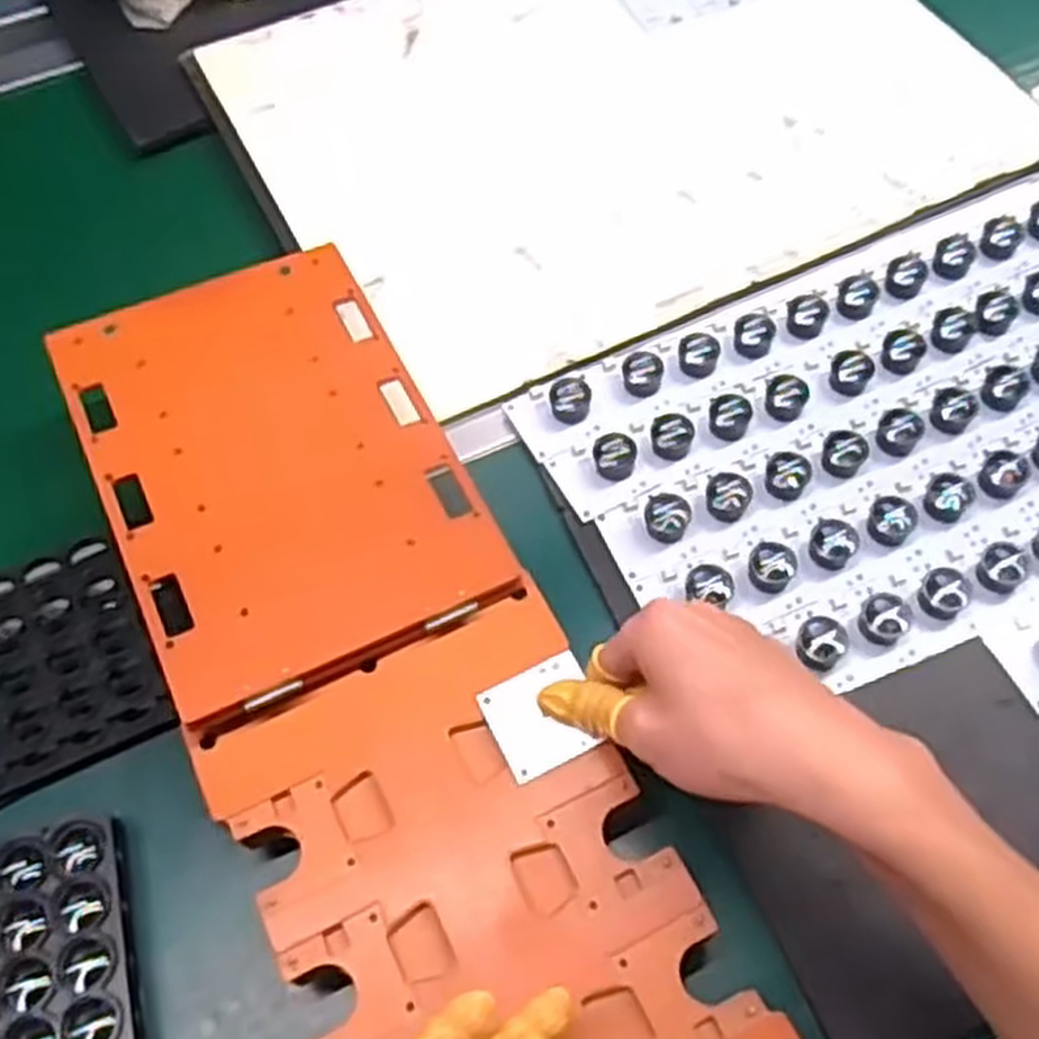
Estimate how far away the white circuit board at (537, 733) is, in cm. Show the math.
Opposite edges: (486, 724), (583, 674)
True size ≈ 4.8 cm
Apparent size = √((583 - 486)² + (724 - 674)²) = 109 px
Focal length ≈ 1010 px
Depth = focal length · true size / apparent size = 1010 · 4.8 / 109 = 44.5 cm
